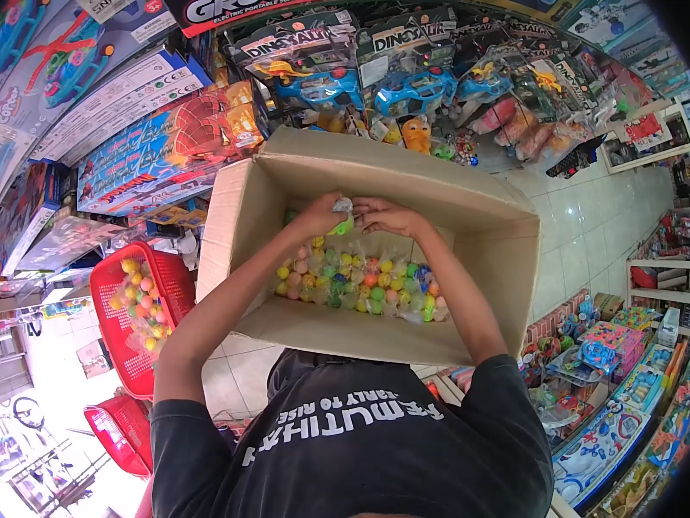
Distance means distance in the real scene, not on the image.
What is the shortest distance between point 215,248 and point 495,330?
1.502 ft

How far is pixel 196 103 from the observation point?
324mm

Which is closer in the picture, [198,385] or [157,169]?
[198,385]

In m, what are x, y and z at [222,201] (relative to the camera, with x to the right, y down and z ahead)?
(-0.206, -0.098, 0.407)

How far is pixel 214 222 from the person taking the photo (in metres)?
0.41

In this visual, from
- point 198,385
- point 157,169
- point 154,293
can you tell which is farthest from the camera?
point 154,293

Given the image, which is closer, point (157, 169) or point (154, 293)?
point (157, 169)

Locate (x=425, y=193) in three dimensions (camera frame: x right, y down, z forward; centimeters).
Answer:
(13.1, -10.5, 40.8)

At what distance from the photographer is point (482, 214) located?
51.2 cm

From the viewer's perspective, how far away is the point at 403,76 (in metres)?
0.35

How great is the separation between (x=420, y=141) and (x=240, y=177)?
0.64 m

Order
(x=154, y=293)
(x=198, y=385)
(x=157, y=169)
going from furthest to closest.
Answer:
(x=154, y=293) → (x=157, y=169) → (x=198, y=385)

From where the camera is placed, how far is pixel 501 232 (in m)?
0.48

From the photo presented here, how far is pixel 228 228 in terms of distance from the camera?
1.205 feet

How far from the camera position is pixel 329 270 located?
697 mm

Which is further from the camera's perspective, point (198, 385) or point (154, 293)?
point (154, 293)

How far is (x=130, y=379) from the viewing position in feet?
1.73

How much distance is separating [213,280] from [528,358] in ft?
5.63

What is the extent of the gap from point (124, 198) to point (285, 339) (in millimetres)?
420

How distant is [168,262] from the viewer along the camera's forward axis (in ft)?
1.87

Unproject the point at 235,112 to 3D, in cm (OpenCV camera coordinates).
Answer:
(-15.8, -21.8, 32.7)

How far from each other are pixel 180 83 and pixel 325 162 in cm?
27.1

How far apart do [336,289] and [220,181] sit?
1.318ft
